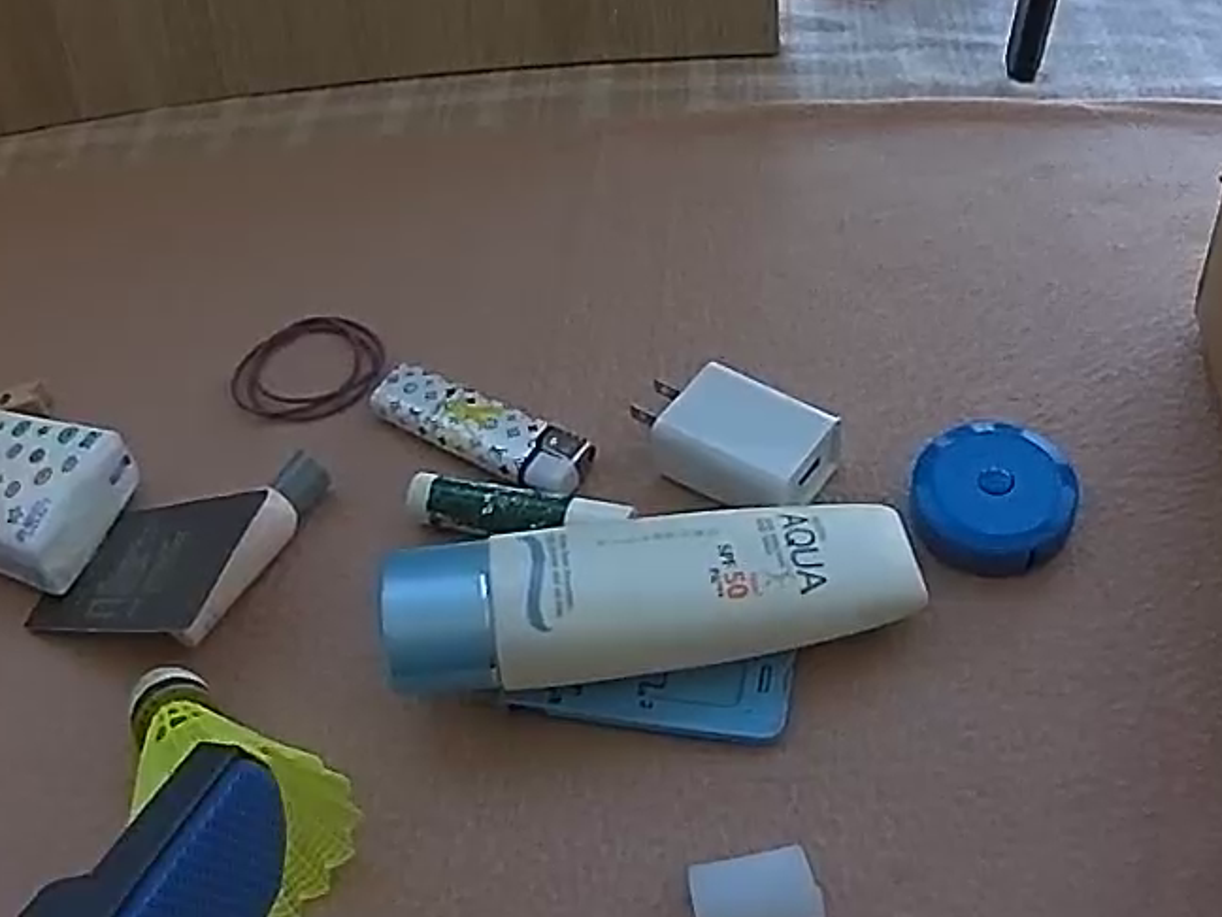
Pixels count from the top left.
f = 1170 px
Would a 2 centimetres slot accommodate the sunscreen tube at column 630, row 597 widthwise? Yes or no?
no
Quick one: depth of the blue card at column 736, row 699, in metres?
0.301
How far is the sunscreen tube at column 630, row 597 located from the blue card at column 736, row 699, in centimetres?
4.0
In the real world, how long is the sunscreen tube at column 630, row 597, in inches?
5.6
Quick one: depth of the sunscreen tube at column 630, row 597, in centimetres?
29.1
